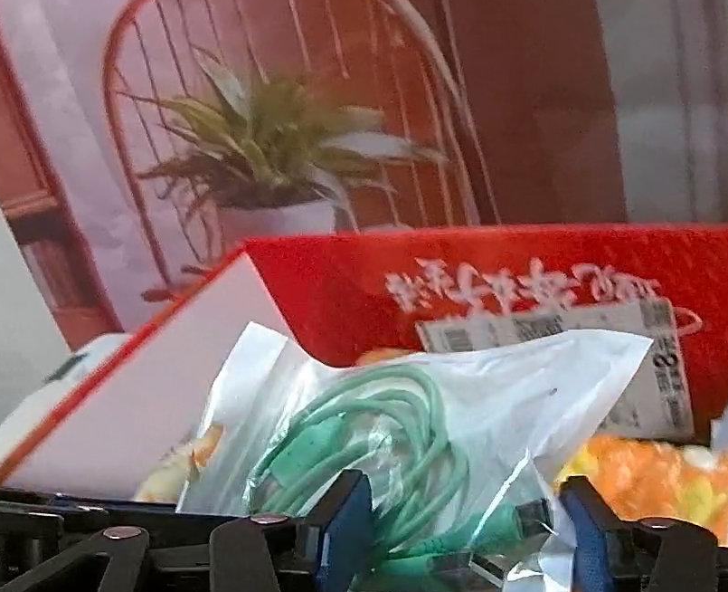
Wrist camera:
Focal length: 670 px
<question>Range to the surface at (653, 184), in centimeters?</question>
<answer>46.1cm</answer>
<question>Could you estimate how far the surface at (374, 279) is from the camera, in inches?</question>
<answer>13.6in</answer>
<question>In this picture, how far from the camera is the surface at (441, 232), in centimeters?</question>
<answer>31.5cm</answer>
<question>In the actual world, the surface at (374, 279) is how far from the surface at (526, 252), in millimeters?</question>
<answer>85mm</answer>
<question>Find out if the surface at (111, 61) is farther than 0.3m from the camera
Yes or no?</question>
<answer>yes</answer>
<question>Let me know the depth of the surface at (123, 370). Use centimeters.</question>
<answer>30.9cm</answer>
